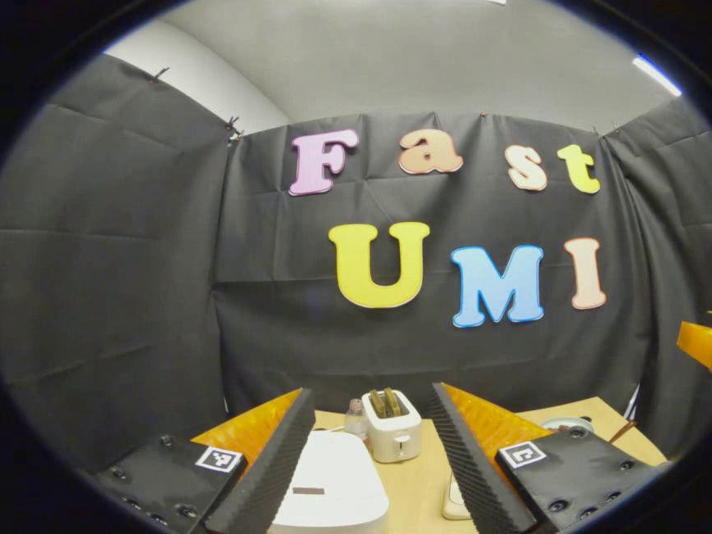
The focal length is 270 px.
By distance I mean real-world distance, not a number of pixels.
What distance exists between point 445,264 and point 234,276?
853 mm

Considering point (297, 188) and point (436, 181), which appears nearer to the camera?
point (436, 181)

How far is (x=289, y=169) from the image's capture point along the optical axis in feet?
3.514

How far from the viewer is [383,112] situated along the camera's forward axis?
1.048 m

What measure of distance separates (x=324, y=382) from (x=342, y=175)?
0.951 meters

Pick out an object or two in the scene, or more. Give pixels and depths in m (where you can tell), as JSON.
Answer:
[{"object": "wall", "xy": [114, 290]}, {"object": "toaster", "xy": [393, 427], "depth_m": 0.534}, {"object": "white rice cooker", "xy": [333, 491]}]

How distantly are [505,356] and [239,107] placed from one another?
290.6 cm

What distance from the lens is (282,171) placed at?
107.6cm

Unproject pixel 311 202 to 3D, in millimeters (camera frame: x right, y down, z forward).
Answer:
(-181, -296, 1026)

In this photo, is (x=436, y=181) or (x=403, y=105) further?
(x=403, y=105)

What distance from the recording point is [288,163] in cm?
107.7

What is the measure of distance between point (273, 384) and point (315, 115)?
10.419 feet

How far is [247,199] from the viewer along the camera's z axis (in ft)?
3.562

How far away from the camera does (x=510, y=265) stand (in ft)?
2.743

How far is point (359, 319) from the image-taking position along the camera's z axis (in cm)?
94.1

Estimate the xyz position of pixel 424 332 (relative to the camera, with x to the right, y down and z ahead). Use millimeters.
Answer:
(247, 270, 895)

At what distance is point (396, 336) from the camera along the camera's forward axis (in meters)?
0.913

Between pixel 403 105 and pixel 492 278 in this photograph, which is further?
pixel 403 105
